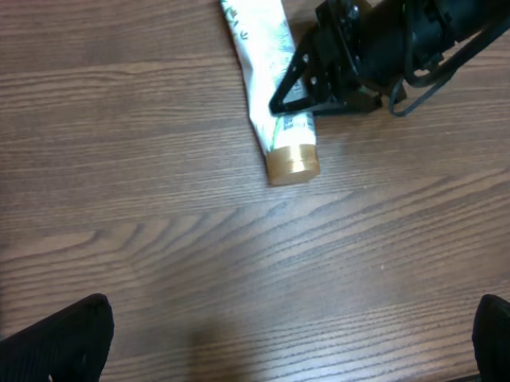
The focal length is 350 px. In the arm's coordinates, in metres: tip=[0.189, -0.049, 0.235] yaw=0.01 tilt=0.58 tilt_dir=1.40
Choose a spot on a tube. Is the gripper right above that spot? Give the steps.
Tube: pixel (256, 16)
Spot straight below the gripper: (256, 254)
Offset right in the picture ≈ -0.005 m
Offset up in the picture ≈ 0.231 m
Picture right, in the arm's axes = (cos(yaw), sin(yaw)) = (cos(0.01), sin(0.01)) = (1.000, 0.010)
Picture up, in the arm's axes = (-sin(yaw), cos(yaw)) = (-0.010, 1.000)
Move = offset right * picture right + offset up * picture up = -0.005 * (1.000, 0.010) + 0.231 * (-0.010, 1.000) = (-0.007, 0.231) m
New position = tip + move = (0.189, -0.049) + (-0.007, 0.231) = (0.182, 0.182) m
Length of the move = sqrt((-0.007)^2 + 0.231^2) = 0.231 m
Lined up (within 0.02 m)? 0.231 >= 0.02, so no
